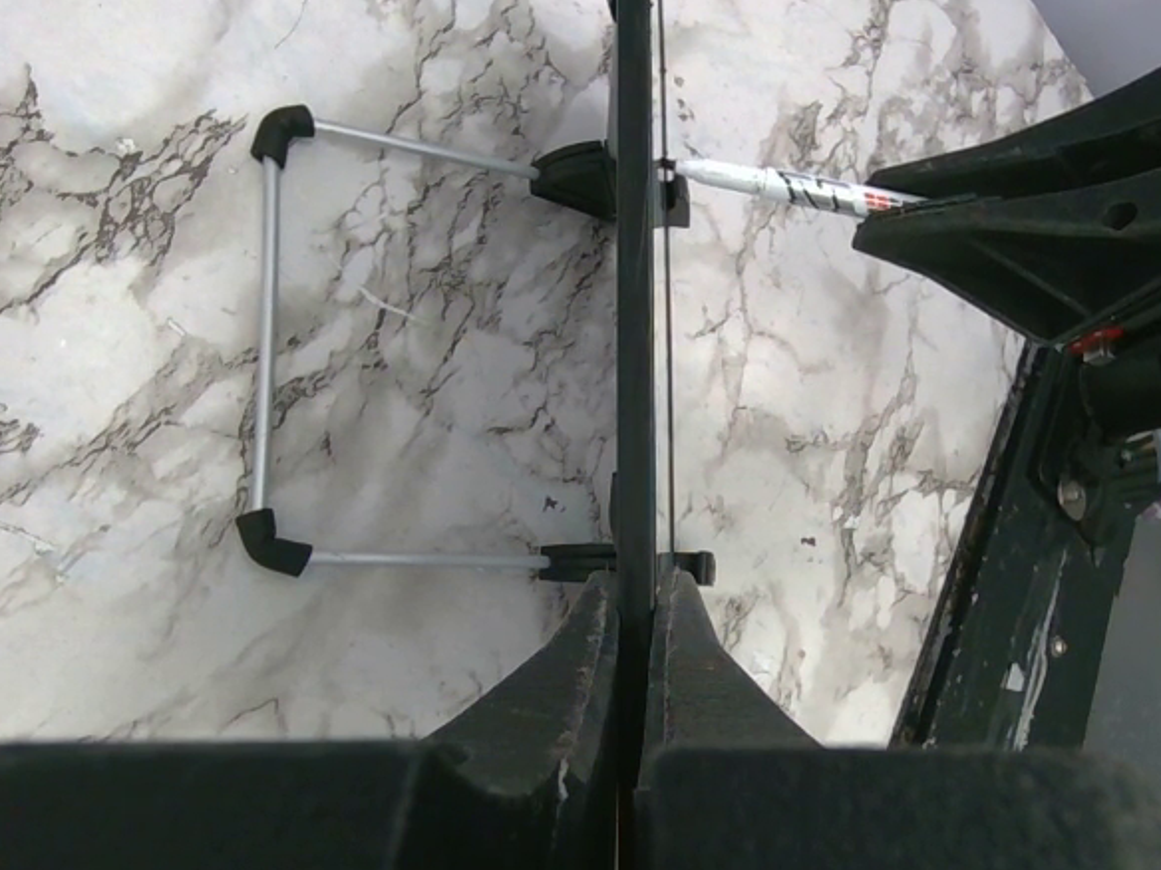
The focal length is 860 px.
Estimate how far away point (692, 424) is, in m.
0.382
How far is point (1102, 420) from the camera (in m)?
0.566
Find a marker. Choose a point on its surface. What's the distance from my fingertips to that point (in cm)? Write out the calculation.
Where the fingertips would meet: pixel (644, 592), depth ≈ 14.9 cm
Marker: pixel (780, 185), depth ≈ 27.7 cm
Forward = object depth - fingertip depth = 27.7 - 14.9 = 12.8 cm
Right of the fingertips ≈ 3.8 cm
Down from the fingertips ≈ -11.5 cm
Straight-line distance = √(forward² + right² + down²) = √(12.8² + 3.8² + (-11.5)²) = 17.6 cm
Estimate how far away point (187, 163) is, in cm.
27.4
